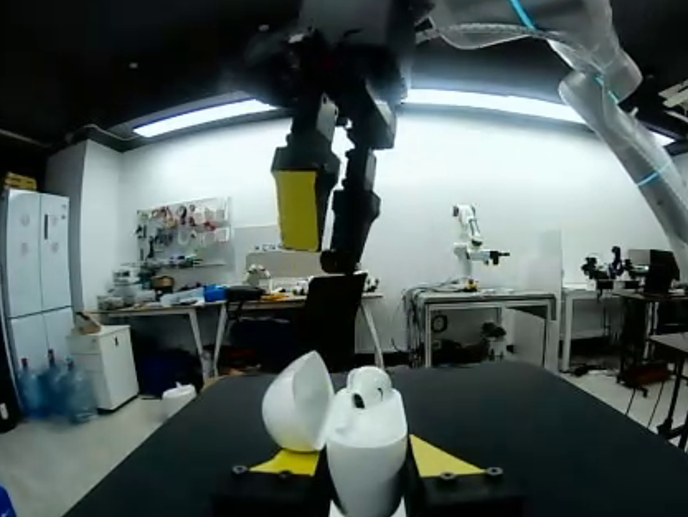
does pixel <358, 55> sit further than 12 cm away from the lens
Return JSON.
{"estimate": true}
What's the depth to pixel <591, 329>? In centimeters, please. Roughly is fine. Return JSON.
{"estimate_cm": 291}
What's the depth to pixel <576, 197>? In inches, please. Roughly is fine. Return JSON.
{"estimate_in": 120}
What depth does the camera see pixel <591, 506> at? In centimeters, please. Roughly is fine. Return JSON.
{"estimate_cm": 20}
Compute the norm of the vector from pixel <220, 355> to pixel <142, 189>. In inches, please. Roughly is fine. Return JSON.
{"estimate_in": 84}
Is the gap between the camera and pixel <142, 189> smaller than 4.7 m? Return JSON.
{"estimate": true}
